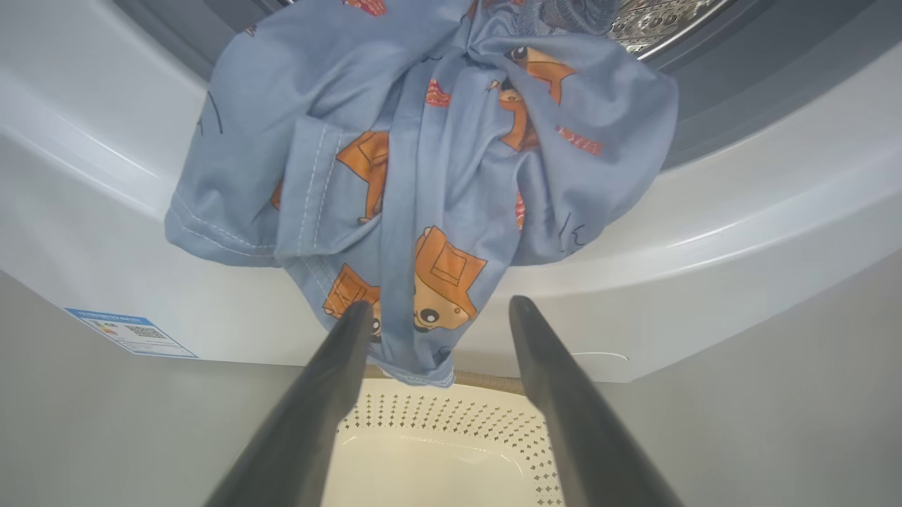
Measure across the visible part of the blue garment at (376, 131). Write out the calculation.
Physical span ≈ 16.8 cm
Edges: (230, 43), (574, 251)
Apparent span = √((574 − 230)² + (251 − 43)²) = 402 px
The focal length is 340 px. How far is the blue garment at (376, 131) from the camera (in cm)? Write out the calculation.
Depth = focal length × physical span ÷ apparent span = 340 × 16.8 ÷ 402 = 14.2 cm
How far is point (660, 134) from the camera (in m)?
0.151
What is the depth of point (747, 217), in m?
0.205
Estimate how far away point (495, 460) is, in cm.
39.9
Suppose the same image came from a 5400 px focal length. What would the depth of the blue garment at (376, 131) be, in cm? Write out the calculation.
Depth = focal length × physical span ÷ apparent span = 5400 × 16.8 ÷ 402 = 225.7 cm
